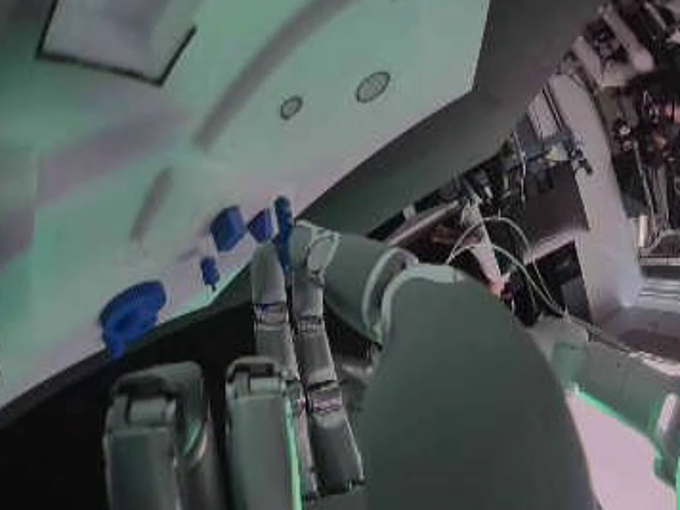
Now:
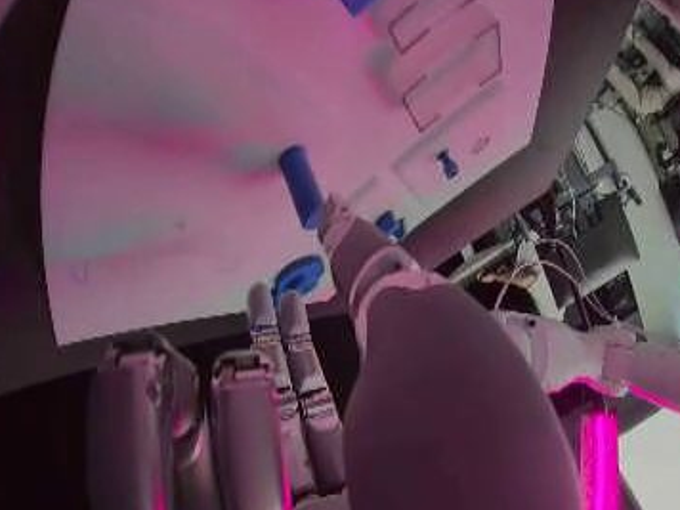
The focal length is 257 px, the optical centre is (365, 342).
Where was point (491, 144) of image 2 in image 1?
[405, 86]
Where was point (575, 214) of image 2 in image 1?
[525, 179]
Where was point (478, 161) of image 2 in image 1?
[384, 114]
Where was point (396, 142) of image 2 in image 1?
[169, 111]
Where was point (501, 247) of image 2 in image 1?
[444, 207]
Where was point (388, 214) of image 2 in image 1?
[227, 217]
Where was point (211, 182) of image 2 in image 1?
out of view
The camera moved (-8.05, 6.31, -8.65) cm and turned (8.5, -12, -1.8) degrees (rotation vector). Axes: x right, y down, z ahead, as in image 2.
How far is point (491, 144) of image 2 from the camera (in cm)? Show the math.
Match in image 1: (405, 86)
Lens distortion: too large to triangulate
Depth ≈ 23.5 cm
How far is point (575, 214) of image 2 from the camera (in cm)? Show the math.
Match in image 1: (525, 179)
Lens distortion: too large to triangulate
Depth ≈ 116.4 cm
